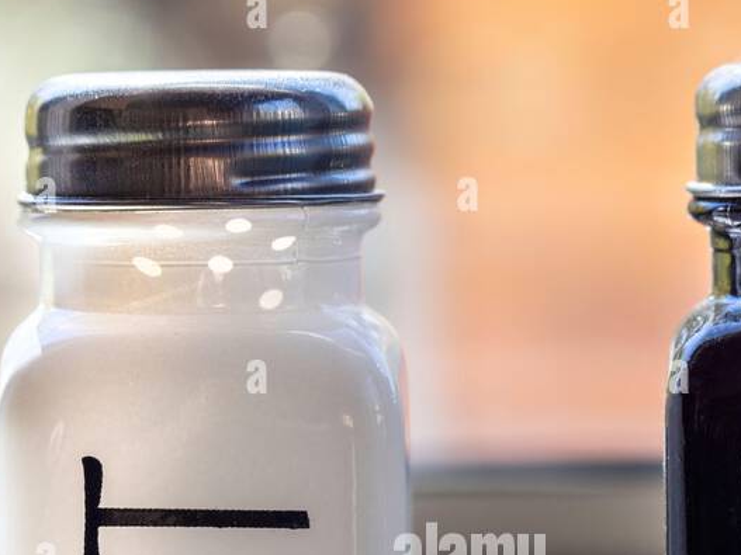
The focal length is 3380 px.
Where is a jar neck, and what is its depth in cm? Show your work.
Location: (201, 257)
Endpoints: (41, 260), (359, 253)
Span in the image = √((359 − 41)² + (260 − 253)²) = 318 px
Actual span ≈ 3.6 cm
Depth = focal length × actual span ÷ span in the image = 3380 × 3.6 ÷ 318 = 38.3 cm
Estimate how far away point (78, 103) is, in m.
0.37
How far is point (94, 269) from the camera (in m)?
0.38
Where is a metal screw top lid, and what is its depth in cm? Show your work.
Location: (200, 138)
Endpoints: (28, 142), (367, 138)
Span in the image = √((367 − 28)² + (142 − 138)²) = 339 px
Actual span ≈ 3.7 cm
Depth = focal length × actual span ÷ span in the image = 3380 × 3.7 ÷ 339 = 36.9 cm
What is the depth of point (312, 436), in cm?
37.1
